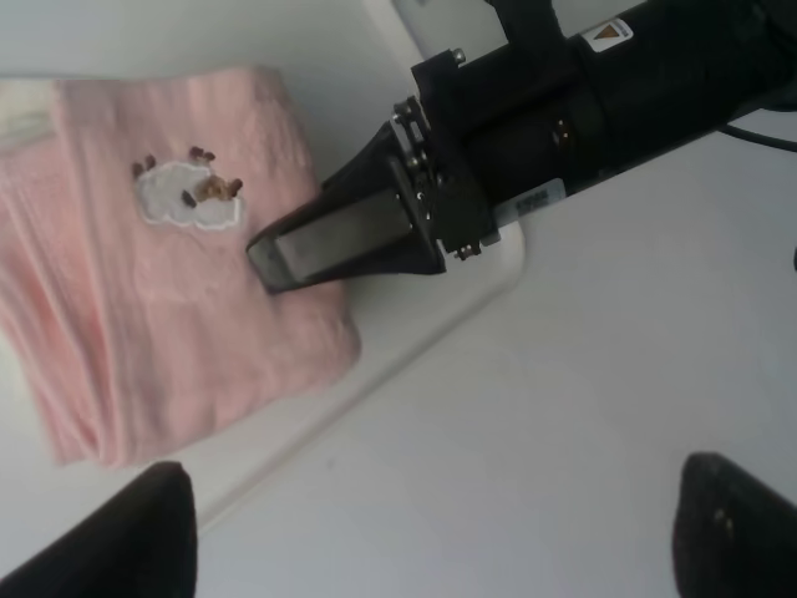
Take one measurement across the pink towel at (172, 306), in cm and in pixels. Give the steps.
True size ~ 12.5 cm
Edge pixels: (114, 82), (206, 435)
Apparent size = sqrt((206 - 114)**2 + (435 - 82)**2) = 365 px
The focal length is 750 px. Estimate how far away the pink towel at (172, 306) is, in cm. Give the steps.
Depth = focal length * true size / apparent size = 750 * 12.5 / 365 = 25.7 cm
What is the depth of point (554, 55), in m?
0.217
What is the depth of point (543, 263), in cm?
45.9
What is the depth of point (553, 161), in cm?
22.5
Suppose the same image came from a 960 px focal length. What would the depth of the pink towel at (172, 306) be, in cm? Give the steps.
Depth = focal length * true size / apparent size = 960 * 12.5 / 365 = 32.9 cm
